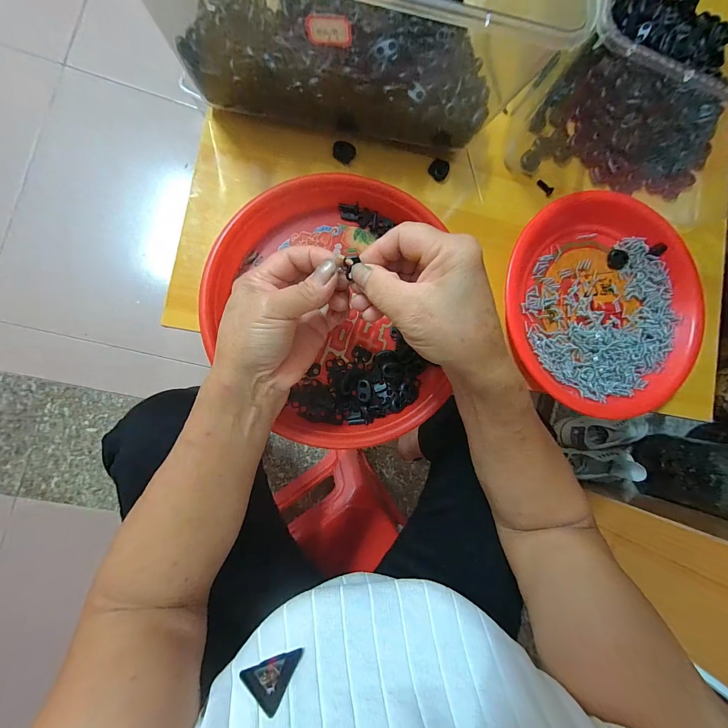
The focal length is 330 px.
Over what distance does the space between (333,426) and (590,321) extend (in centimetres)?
29.3

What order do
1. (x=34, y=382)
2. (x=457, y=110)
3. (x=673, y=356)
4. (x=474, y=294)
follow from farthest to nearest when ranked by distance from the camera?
(x=34, y=382) → (x=673, y=356) → (x=457, y=110) → (x=474, y=294)

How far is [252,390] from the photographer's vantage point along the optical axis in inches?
8.64

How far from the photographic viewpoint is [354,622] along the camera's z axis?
234 millimetres

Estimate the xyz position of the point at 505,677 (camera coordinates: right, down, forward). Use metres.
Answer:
(0.085, 0.188, 0.197)

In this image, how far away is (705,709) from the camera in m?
0.165

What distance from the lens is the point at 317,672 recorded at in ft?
0.655

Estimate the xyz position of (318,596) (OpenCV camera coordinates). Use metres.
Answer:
(-0.035, 0.183, 0.257)

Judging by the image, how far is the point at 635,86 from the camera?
0.355 m

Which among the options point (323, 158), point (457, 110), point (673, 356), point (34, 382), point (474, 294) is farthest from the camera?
point (34, 382)

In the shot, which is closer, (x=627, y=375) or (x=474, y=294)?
(x=474, y=294)

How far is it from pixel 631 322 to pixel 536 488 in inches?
9.23

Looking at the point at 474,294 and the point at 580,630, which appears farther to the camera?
the point at 580,630

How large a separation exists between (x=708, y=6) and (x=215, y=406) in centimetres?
67.8

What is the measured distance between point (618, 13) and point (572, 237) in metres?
0.244

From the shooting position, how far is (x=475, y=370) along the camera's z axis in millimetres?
197

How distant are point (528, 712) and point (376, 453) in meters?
0.666

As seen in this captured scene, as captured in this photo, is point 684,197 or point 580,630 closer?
point 580,630

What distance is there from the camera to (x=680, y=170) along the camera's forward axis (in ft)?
1.225

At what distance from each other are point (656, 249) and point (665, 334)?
9.4 centimetres

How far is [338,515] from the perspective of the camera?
508mm

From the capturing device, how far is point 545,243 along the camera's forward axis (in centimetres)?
34.3

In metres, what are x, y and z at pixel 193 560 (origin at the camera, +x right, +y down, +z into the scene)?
(-0.125, 0.144, 0.241)
